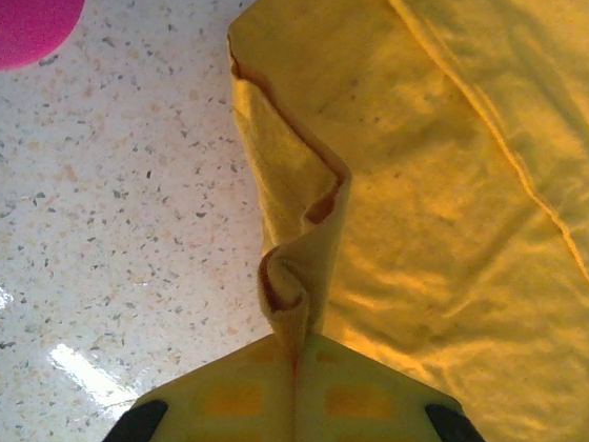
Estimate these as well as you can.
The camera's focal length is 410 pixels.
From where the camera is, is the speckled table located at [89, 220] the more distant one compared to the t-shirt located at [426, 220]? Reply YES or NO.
NO
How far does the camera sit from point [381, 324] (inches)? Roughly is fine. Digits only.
9
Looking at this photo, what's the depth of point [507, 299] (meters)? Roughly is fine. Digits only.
0.25
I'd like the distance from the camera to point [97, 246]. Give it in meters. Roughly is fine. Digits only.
0.18
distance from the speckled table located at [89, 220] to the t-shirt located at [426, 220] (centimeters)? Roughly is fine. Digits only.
16
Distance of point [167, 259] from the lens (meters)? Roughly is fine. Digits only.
0.19
